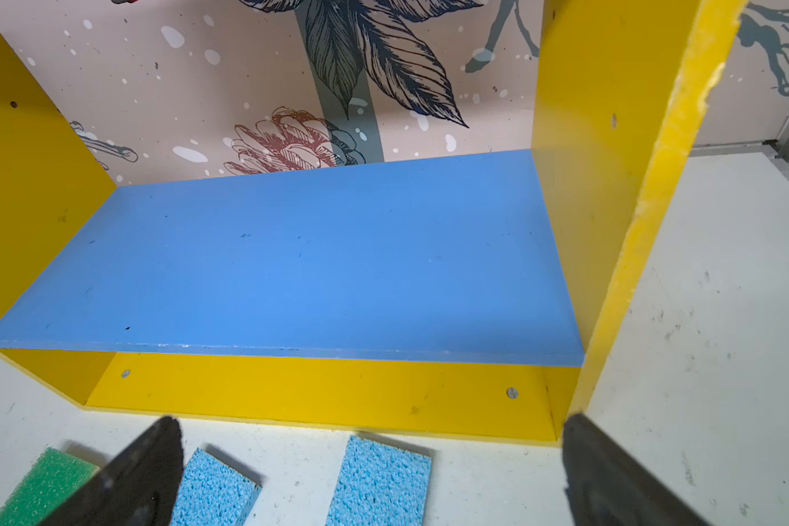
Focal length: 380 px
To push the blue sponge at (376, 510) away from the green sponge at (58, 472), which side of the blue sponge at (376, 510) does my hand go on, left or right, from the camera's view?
left
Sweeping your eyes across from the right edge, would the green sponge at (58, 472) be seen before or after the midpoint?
after
